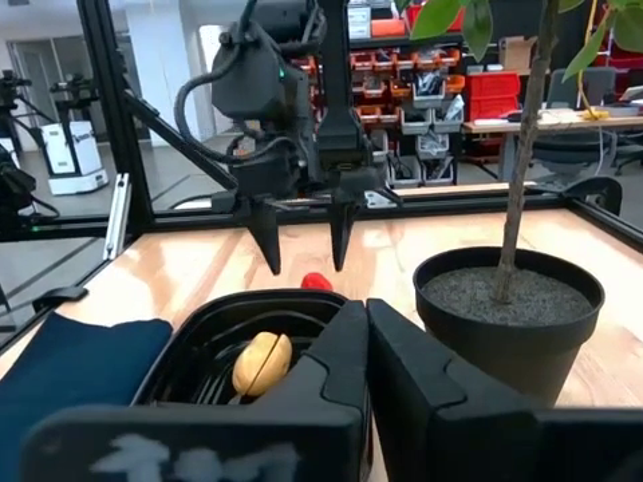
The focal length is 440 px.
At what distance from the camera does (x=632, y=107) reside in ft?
7.443

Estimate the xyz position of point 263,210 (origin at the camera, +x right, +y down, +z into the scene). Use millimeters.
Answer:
(-63, -32, 464)

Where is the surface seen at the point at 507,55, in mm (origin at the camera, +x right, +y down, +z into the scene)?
(1243, -1245, 2896)

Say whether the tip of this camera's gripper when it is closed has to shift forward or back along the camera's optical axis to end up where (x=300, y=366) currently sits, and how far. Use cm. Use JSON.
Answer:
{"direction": "back", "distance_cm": 4.0}

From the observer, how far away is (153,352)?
40.9 centimetres

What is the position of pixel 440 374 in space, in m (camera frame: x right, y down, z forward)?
(0.018, 0.021, 0.067)

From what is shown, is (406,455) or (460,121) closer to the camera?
(406,455)

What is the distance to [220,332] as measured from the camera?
1.309ft

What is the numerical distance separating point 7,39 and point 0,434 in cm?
473.8

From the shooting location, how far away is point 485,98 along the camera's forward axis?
7.645ft

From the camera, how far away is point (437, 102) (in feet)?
7.035

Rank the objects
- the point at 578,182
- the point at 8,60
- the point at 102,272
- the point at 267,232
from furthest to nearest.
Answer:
1. the point at 8,60
2. the point at 578,182
3. the point at 102,272
4. the point at 267,232

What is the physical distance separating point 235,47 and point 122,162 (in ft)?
1.426

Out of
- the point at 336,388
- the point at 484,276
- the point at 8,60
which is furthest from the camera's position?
the point at 8,60

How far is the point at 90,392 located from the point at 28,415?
0.146 feet

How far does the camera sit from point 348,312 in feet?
0.312

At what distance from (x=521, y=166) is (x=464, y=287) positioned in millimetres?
100

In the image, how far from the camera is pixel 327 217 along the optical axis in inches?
28.18

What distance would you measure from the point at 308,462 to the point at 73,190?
162.94 inches

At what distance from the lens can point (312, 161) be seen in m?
0.424

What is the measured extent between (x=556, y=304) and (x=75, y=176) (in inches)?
156.54

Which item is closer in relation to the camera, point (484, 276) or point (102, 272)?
point (484, 276)

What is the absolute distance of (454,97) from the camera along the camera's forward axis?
7.083 ft

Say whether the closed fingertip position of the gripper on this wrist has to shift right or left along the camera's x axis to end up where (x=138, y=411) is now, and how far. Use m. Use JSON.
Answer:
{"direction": "left", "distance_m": 0.025}

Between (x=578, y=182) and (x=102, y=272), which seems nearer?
(x=102, y=272)

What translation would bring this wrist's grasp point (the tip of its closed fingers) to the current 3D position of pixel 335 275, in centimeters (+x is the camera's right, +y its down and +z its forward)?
(0.7, 2.4, 43.0)

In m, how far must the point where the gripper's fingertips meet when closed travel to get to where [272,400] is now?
0.054
